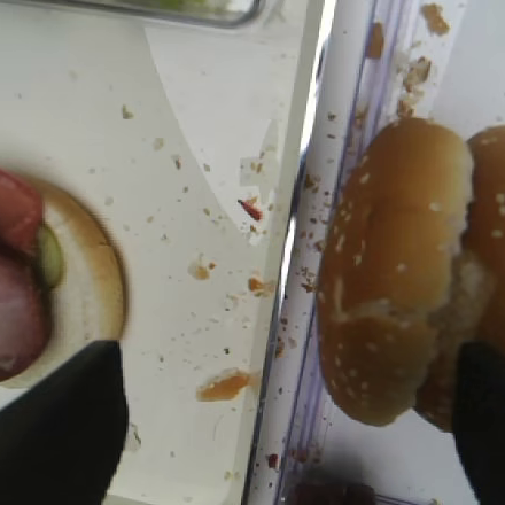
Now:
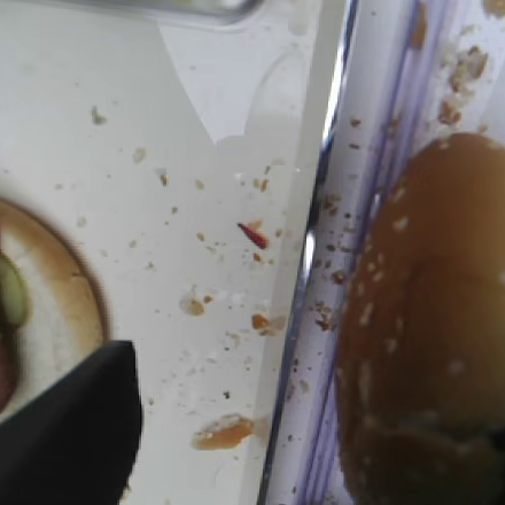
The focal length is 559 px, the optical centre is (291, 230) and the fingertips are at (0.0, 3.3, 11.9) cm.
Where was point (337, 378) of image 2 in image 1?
[319, 311]
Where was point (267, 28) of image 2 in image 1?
[263, 42]
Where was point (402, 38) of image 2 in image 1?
[364, 50]
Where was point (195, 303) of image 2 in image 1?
[201, 269]
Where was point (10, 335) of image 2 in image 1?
[47, 294]
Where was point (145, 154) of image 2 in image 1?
[163, 143]
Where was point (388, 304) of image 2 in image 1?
[355, 233]
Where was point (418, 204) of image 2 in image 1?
[376, 164]
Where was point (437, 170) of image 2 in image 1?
[389, 141]
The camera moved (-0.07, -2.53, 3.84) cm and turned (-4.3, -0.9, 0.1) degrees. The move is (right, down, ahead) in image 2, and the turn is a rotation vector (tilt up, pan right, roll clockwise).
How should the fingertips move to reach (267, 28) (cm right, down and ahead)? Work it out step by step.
Same point in image 1: (263, 42)
Lens distortion: small
Corrected for the turn = (263, 42) rotated by (4.3, 0.9, -0.1) degrees = (271, -6)
Parallax in y = -6 - 28 = -34 px
Pixels from centre = -6 - 230 = -236 px
Depth = (focal length · move down - pixels from centre · move ahead) / parallax = (559 · (-2.53) - (-236) · 3.84) / (-34) = (-1414.27 - (-906.24)) / (-34) = -508.03 / (-34) = 14.9 cm
Right of the camera = (x - centre x) · depth / focal length = (267 - 291) · 14.9 / 559 = -0.6 cm
Down from the camera = (y - centre y) · depth / focal length = (28 - 230) · 14.9 / 559 = -5.4 cm
Offset = (right, down, depth) - fingertips = (-0.6, -5.4, 14.9) - (0.0, 3.3, 11.9) = (-0.6, -8.7, 3.0) cm
Between the fingers? no
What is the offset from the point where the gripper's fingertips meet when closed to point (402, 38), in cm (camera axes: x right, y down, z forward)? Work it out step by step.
Same point in image 1: (364, 50)
Lens distortion: small
Corrected for the turn = (364, 50) rotated by (4.3, 0.9, -0.1) degrees = (375, 2)
Parallax in y = 2 - 38 = -36 px
Pixels from centre = 2 - 230 = -228 px
Depth = (focal length · move down - pixels from centre · move ahead) / parallax = (559 · (-2.53) - (-228) · 3.84) / (-36) = (-1414.27 - (-875.52)) / (-36) = -538.75 / (-36) = 15.0 cm
Right of the camera = (x - centre x) · depth / focal length = (402 - 291) · 15.0 / 559 = 3.0 cm
Down from the camera = (y - centre y) · depth / focal length = (38 - 230) · 15.0 / 559 = -5.2 cm
Offset = (right, down, depth) - fingertips = (3.0, -5.2, 15.0) - (0.0, 3.3, 11.9) = (3.0, -8.5, 3.1) cm
Between the fingers? no
